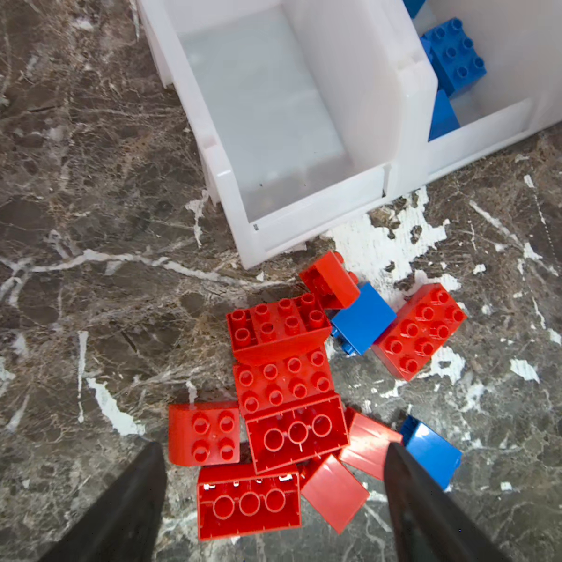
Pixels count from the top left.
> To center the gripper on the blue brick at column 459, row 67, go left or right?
right
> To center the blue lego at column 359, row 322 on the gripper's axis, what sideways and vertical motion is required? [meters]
right 0.060 m, then down 0.035 m
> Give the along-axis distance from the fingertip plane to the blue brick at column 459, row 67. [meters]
0.214 m
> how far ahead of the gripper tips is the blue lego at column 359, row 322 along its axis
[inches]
4.7 in
